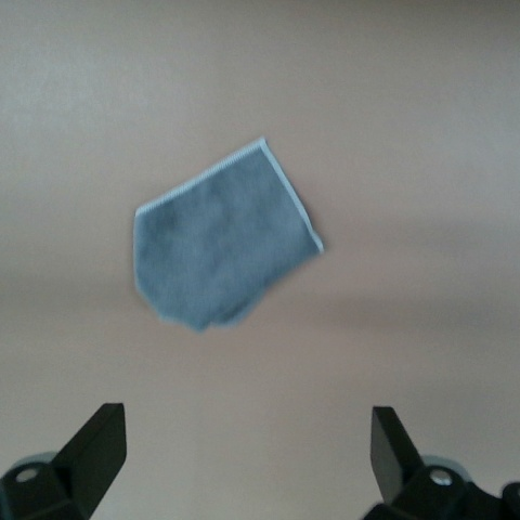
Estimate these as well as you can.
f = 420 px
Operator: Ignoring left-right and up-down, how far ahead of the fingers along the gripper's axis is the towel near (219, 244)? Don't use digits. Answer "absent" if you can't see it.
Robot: two hundred ninety-two millimetres
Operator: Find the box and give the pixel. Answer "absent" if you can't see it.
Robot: absent
